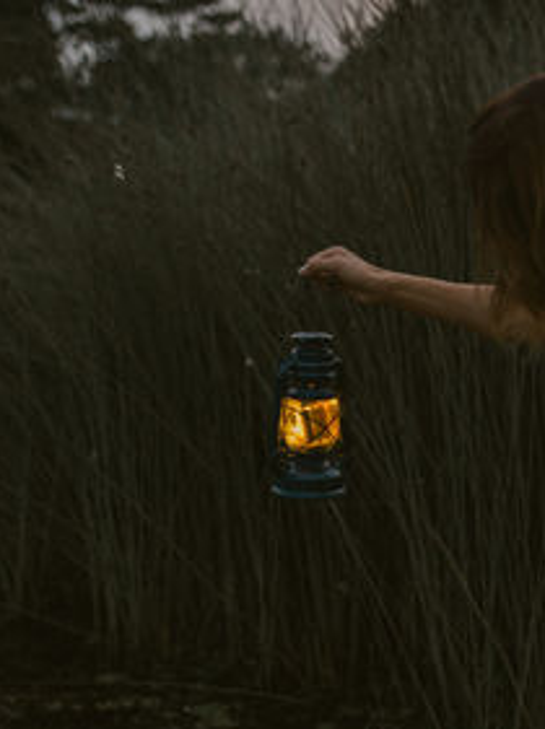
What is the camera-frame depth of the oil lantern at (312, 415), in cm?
199.5
